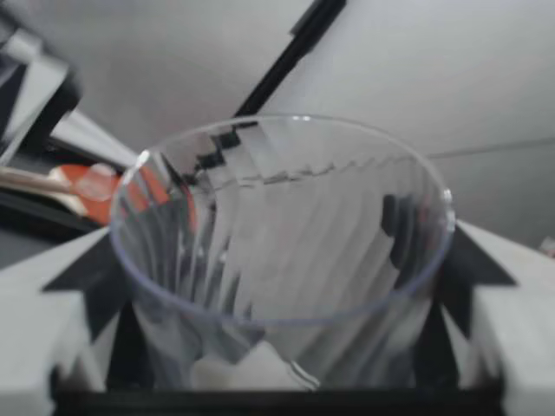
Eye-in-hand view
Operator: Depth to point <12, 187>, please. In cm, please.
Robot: 63.1 centimetres.
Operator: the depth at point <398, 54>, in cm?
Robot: 80.6 centimetres.
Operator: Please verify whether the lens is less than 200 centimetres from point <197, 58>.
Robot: Yes.
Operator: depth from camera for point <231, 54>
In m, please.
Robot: 0.846 metres.
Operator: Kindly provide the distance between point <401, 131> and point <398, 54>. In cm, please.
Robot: 12.2 centimetres.
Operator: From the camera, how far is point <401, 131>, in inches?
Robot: 34.2 inches.
